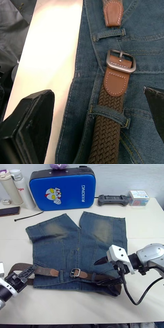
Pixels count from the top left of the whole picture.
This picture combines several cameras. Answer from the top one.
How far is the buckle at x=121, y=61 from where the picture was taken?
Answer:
173 mm
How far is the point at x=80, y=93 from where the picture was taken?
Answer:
176 mm
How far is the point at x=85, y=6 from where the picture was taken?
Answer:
245 mm
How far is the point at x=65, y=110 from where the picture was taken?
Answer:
166 mm
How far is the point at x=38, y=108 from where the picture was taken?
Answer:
70 mm
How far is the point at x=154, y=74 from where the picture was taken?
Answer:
173 mm
